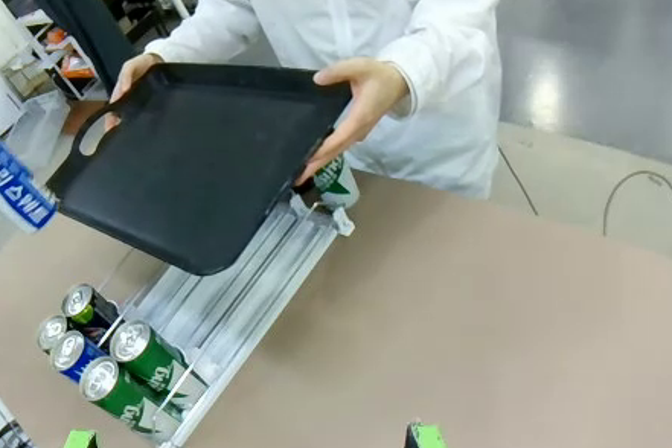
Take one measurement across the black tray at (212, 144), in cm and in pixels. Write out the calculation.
Physical span ≈ 26.1 cm
Opposite edges: (127, 242), (249, 67)
Span in pixels = √((249 - 127)² + (242 - 67)²) = 213 px
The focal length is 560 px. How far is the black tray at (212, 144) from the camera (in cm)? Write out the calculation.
Distance from the camera = focal length × physical span / span in pixels = 560 × 26.1 / 213 = 68.6 cm
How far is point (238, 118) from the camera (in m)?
0.66
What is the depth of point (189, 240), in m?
0.58
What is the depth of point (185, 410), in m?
0.65
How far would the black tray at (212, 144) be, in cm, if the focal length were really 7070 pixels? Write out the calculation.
Distance from the camera = focal length × physical span / span in pixels = 7070 × 26.1 / 213 = 866.3 cm
